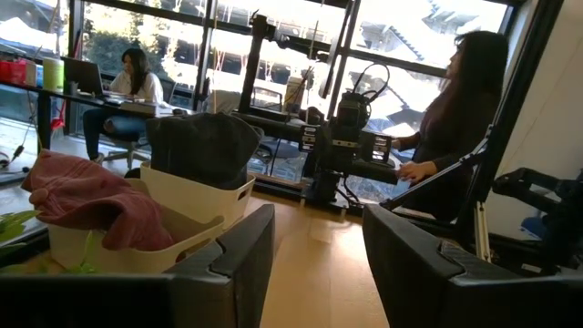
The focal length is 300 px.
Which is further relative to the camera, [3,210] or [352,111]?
[3,210]

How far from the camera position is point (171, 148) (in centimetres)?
52.1

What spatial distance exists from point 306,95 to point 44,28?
367.9cm

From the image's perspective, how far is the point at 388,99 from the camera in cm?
335.7

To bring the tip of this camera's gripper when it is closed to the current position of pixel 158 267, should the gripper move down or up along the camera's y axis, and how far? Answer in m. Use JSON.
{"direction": "down", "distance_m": 0.093}

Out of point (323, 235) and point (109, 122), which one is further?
point (109, 122)

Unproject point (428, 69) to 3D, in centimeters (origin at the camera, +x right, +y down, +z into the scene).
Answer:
(148.1, -107.5, 323.9)

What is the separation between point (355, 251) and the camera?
58.0 cm

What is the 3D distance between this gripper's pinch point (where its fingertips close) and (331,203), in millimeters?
665

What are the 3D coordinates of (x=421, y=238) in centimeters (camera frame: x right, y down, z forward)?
(3.3, 1.9, 7.7)

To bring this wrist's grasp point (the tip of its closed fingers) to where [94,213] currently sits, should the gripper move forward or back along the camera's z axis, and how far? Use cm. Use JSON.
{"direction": "forward", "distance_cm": 21.0}

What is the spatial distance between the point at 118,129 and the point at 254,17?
7.355 ft

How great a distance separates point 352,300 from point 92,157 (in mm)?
3469

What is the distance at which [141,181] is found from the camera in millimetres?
543

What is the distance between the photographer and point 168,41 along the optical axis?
133.39 inches

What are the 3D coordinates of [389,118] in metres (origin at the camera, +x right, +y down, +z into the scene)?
(1.094, -0.555, 3.394)

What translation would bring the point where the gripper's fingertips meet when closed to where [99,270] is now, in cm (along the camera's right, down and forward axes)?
(-23.5, 10.0, 22.8)

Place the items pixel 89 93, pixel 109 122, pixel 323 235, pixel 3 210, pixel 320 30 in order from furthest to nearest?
pixel 320 30 > pixel 109 122 > pixel 89 93 > pixel 3 210 > pixel 323 235

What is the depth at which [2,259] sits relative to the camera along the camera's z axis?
13.23 inches

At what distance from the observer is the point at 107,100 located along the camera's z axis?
2299 mm

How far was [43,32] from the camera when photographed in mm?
3372

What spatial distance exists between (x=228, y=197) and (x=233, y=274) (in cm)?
46.7

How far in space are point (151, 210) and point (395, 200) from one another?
1.942ft

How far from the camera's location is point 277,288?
42.3 centimetres

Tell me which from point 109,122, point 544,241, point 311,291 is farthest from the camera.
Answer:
point 109,122

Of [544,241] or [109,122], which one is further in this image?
[109,122]

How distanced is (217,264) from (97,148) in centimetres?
359.9
